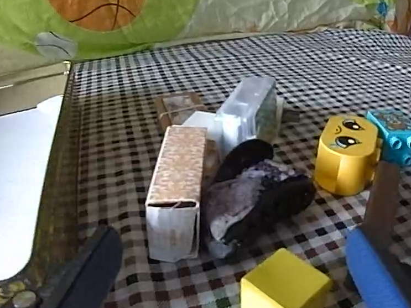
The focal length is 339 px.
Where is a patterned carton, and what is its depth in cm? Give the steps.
Position in the image: (179, 187)
Edges: (147, 191), (201, 196)
Span in the image = √((201 - 147)² + (196 - 191)²) = 54 px
Physical span ≈ 2.6 cm
Depth = focal length × physical span / span in the image = 339 × 2.6 / 54 = 16.3 cm
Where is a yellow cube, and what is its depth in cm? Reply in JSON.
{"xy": [284, 295], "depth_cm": 11.9}
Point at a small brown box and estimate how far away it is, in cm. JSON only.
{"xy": [179, 105], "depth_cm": 30.1}
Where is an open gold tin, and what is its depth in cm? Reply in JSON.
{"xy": [43, 181], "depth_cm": 14.1}
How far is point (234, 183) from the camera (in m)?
0.18
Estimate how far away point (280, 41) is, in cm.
55.0
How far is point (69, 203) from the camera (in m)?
0.18
